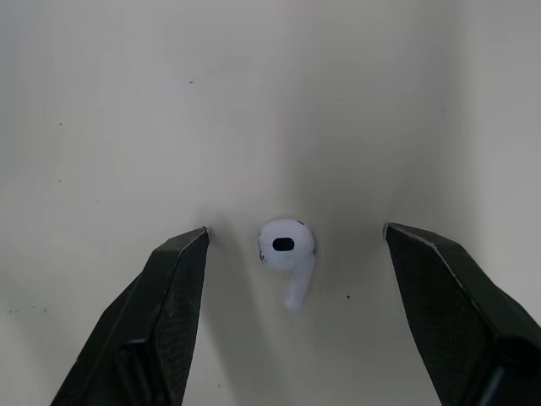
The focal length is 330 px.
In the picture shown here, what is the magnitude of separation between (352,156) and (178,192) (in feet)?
0.17

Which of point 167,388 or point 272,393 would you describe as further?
point 272,393

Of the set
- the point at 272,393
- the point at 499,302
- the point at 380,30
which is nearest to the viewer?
the point at 499,302

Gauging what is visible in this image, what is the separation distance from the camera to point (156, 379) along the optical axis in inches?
2.39

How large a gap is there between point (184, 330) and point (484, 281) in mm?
64

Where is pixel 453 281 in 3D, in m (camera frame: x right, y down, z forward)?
(0.037, 0.016, 0.066)

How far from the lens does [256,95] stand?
9.1 centimetres

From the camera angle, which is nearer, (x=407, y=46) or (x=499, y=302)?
(x=499, y=302)

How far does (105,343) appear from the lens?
5.8 centimetres

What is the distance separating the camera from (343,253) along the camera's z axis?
0.331ft

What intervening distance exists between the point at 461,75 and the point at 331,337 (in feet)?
0.29

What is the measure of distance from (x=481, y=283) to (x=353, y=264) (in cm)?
4.1

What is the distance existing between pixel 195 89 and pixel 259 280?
0.06m

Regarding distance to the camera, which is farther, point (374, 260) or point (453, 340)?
point (374, 260)

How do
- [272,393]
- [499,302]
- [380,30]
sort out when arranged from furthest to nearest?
[272,393], [380,30], [499,302]

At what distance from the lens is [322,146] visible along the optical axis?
0.309 feet

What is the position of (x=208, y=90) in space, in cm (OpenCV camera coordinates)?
(-1.7, -3.1, 9.1)

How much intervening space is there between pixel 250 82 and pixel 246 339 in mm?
82

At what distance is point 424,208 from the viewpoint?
0.10m

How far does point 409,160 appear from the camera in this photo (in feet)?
0.31

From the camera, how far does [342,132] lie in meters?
0.09

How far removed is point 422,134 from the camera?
0.306 ft

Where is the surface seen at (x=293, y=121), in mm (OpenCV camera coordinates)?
(6, -23, 93)
